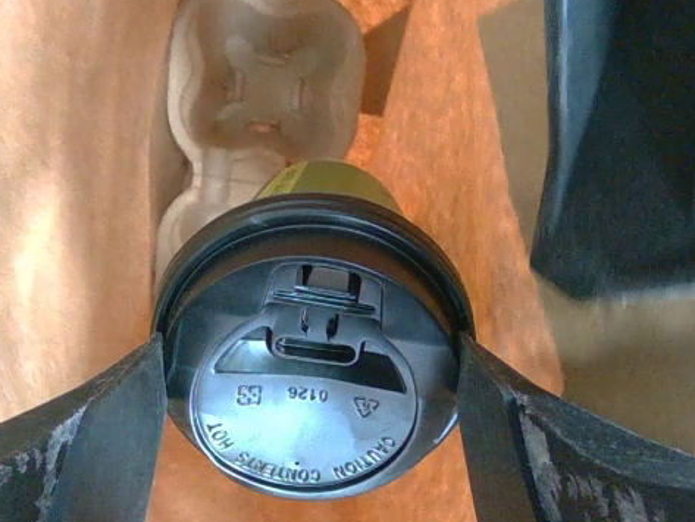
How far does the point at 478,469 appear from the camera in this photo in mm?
120

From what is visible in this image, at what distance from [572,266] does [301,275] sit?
5.7 centimetres

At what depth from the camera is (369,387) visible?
0.135 metres

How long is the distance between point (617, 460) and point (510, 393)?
0.102 ft

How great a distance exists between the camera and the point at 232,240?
137mm

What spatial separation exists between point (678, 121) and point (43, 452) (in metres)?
0.095

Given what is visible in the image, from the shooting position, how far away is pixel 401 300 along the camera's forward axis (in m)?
0.132

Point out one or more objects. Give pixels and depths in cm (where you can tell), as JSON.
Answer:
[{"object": "pale moulded cup carrier", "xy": [262, 75]}, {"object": "takeout coffee", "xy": [310, 384], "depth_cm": 13.4}]

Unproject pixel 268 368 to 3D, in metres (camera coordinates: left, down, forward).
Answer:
(0.018, 0.025, 0.132)

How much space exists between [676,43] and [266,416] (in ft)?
0.353

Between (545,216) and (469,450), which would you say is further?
(469,450)

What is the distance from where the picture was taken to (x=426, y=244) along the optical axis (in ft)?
0.465

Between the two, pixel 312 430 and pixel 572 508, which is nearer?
pixel 572 508

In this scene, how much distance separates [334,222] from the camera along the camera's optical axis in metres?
0.137

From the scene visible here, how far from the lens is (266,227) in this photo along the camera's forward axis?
13.6cm

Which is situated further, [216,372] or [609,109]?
[216,372]

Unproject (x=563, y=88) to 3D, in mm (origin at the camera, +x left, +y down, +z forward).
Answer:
(-30, -24, 81)

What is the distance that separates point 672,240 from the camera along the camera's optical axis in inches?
3.21
